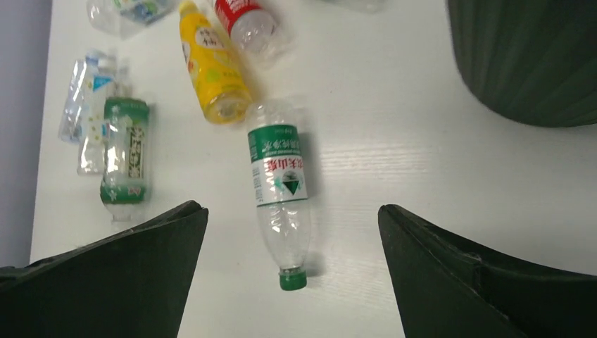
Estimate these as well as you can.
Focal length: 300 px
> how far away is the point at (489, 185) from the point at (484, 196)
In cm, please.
distance from the point at (484, 196) to the point at (489, 185) is roughly 1.2 cm
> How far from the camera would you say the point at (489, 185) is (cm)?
The camera is separated from the point at (489, 185) by 30.8 cm.
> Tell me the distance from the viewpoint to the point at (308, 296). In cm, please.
The depth of the point at (308, 296) is 38.5 cm.
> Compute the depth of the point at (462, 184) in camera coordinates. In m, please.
The estimated depth of the point at (462, 184) from the camera is 0.318 m.
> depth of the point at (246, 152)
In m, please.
The z-distance from the camera to the point at (246, 152) is 0.442 m.
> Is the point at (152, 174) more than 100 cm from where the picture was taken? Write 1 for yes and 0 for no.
0
